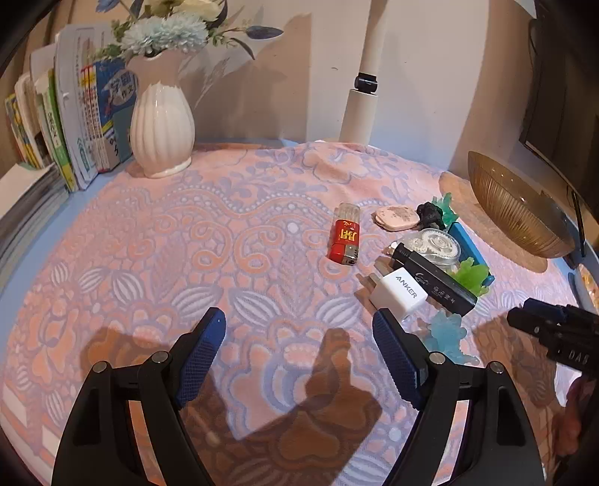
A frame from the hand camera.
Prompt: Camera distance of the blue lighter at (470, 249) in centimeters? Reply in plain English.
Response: Relative to the camera, the blue lighter at (470, 249) sits at a depth of 17.9cm.

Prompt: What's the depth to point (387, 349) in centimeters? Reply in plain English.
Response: From the lens, point (387, 349) is about 9.2cm away.

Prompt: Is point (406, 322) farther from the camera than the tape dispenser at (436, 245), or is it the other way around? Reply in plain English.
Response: Ranking point (406, 322) and the tape dispenser at (436, 245) by depth, the farther comes out as the tape dispenser at (436, 245).

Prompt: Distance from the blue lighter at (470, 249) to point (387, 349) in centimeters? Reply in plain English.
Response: Straight-line distance, point (387, 349) to the blue lighter at (470, 249): 16.2cm.

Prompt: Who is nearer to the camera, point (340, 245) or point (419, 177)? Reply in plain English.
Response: Comparing point (340, 245) with point (419, 177), the nearer to the camera is point (340, 245).

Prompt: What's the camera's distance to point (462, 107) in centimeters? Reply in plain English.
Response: The scene depth at point (462, 107) is 30.9cm.

